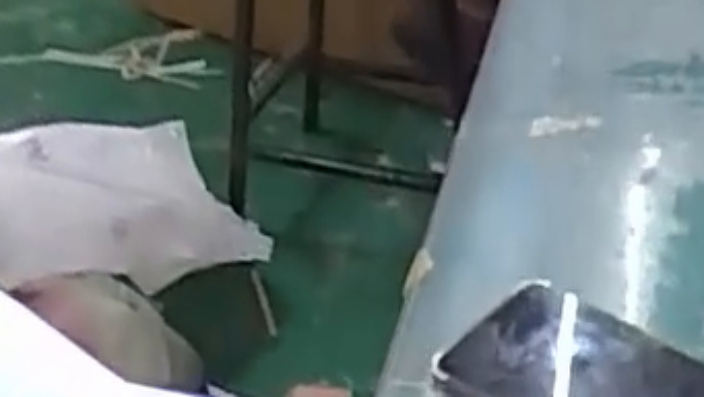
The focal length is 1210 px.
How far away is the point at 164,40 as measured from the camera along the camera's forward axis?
255.3 cm

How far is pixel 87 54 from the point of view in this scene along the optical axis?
264.8 cm

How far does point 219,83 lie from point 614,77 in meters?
1.725

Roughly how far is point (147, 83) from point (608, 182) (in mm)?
2034

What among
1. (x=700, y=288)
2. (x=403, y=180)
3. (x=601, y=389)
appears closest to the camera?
(x=601, y=389)

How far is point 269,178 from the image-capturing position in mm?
2040

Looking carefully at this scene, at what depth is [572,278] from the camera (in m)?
0.535

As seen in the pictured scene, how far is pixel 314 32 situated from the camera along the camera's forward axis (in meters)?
2.222

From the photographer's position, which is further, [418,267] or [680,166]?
[680,166]

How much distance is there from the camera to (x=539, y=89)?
69.1 centimetres

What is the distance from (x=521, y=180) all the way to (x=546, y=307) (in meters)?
0.123

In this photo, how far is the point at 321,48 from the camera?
2.215 metres

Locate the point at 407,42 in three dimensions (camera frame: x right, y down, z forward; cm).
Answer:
(9.3, -25.4, 198.9)

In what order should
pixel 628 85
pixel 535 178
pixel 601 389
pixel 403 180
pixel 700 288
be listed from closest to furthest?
pixel 601 389 < pixel 700 288 < pixel 535 178 < pixel 628 85 < pixel 403 180

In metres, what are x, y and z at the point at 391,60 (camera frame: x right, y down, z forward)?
(0.069, -0.233, 2.079)

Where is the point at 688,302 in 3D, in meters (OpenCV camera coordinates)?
(0.148, 0.046, 0.519)

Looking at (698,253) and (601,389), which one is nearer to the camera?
(601,389)

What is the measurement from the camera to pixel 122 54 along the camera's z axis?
2572 mm

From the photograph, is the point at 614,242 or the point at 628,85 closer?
the point at 614,242

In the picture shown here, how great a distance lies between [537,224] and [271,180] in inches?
57.99

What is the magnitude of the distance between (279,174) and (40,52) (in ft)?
3.147

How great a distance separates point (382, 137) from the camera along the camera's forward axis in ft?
7.204

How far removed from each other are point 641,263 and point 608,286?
26 millimetres
